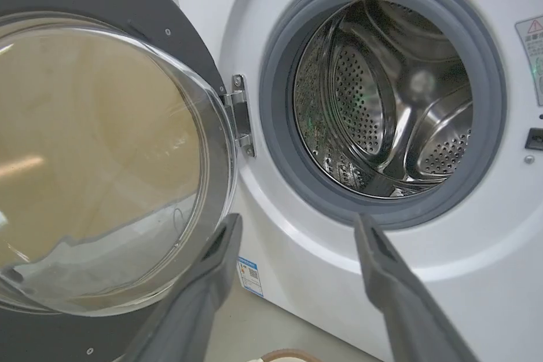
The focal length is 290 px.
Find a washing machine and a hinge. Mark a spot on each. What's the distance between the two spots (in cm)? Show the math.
Washing machine: at (290, 142), depth ~ 51.1 cm
Hinge: at (236, 99), depth ~ 47.2 cm
Difference in the image plane ~ 10.9 cm
Depth difference = 51.1 - 47.2 = 3.9 cm
Distance = sqrt(difference in the image plane**2 + depth difference**2) = sqrt(10.9**2 + 3.9**2) = 11.6 cm
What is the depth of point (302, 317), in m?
0.65
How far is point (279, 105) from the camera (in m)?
0.47
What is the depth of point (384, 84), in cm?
69.7
